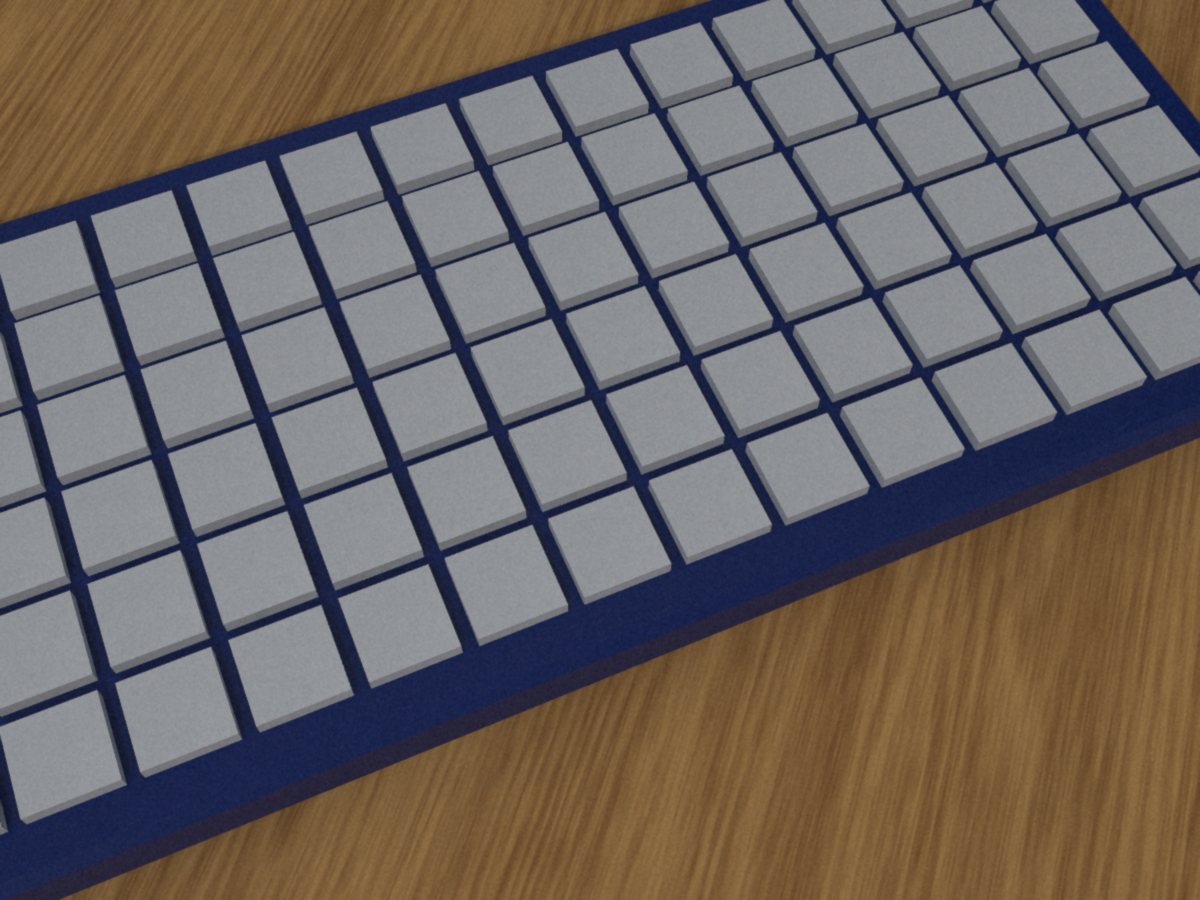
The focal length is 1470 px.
Distance of pixel 348,326 from the lens?
[a] 17.5 centimeters [b] 68.1 centimeters [c] 43.3 centimeters [d] 27.5 centimeters
d
the depth at pixel 811,409?
[a] 38.7 centimeters [b] 26.7 centimeters
b
Need depth of pixel 594,403 from the camera.
[a] 26.8 centimeters [b] 13.5 centimeters
a
what is distance of pixel 909,155 to the camera
[a] 29.2 centimeters [b] 57.5 centimeters
a
